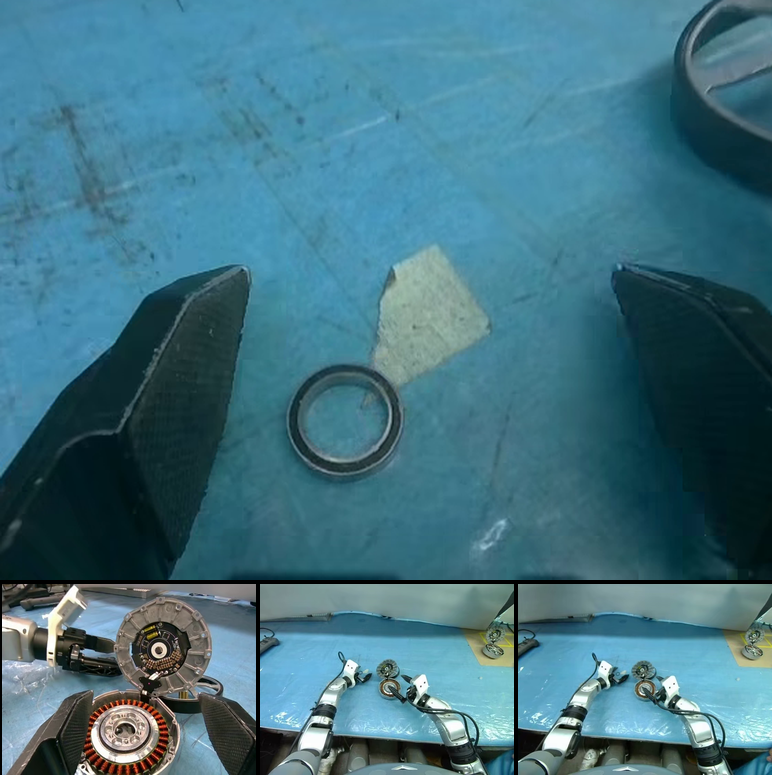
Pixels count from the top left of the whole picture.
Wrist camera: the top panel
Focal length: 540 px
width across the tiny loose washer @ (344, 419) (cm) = 2.0
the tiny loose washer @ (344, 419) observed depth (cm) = 9.8
